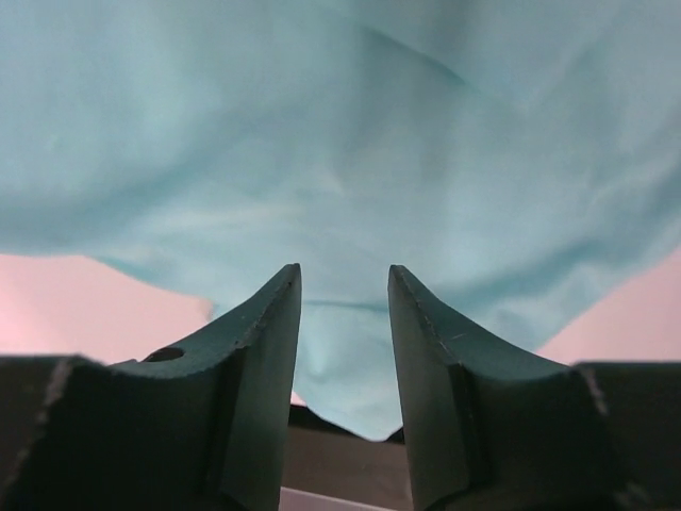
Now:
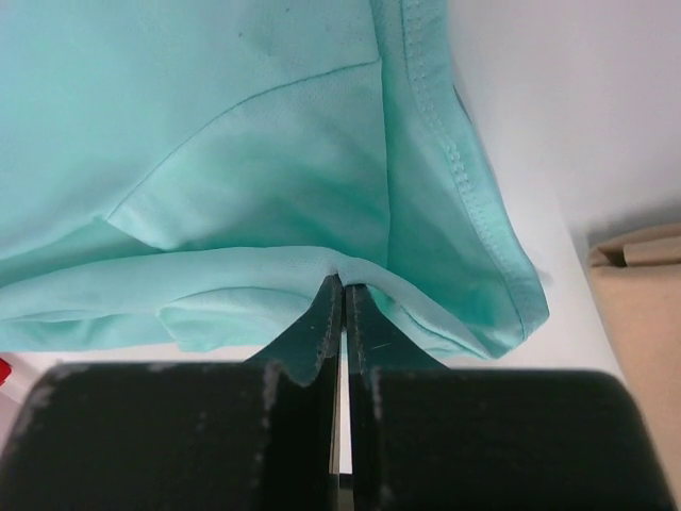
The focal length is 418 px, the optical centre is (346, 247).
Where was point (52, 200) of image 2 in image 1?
out of view
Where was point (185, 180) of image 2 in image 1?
out of view
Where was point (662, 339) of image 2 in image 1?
out of view
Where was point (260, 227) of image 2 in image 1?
out of view
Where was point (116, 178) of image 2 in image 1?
out of view
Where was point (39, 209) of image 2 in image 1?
out of view
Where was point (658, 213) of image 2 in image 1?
out of view
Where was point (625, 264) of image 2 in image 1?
out of view
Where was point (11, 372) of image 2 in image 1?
out of view
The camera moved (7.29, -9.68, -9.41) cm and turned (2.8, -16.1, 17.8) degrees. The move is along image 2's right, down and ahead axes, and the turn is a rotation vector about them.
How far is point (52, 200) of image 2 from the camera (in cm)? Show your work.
Match in image 1: out of view, so can't triangulate
Depth ≈ 25.8 cm
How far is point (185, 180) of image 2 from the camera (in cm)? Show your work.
Match in image 1: out of view, so can't triangulate
Depth ≈ 21.5 cm
